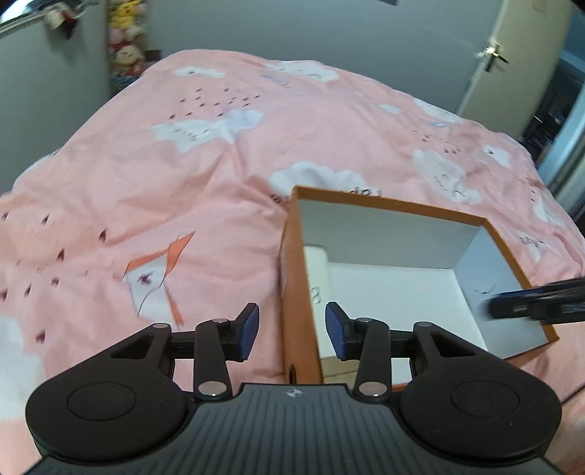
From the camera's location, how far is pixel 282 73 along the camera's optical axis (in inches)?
27.63

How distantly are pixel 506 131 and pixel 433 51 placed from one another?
0.901 meters

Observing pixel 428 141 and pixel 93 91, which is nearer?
pixel 428 141

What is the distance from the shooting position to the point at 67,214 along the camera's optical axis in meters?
0.247

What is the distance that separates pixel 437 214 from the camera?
0.308 metres

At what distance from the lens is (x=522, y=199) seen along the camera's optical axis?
58.2cm

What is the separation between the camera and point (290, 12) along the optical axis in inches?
44.85

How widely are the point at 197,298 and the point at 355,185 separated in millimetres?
255

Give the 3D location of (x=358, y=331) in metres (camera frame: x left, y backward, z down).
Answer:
(-0.025, -0.102, 0.035)

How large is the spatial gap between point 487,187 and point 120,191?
78.1 centimetres

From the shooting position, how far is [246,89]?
1.905 feet

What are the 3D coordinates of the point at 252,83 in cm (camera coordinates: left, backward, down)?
(10.8, -61.1, -42.0)

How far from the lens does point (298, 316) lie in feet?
0.640

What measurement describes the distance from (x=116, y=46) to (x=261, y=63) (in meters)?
1.141

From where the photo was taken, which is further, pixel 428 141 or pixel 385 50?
pixel 385 50

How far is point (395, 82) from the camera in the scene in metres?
1.449

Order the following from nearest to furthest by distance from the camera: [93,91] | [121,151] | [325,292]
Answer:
1. [325,292]
2. [121,151]
3. [93,91]
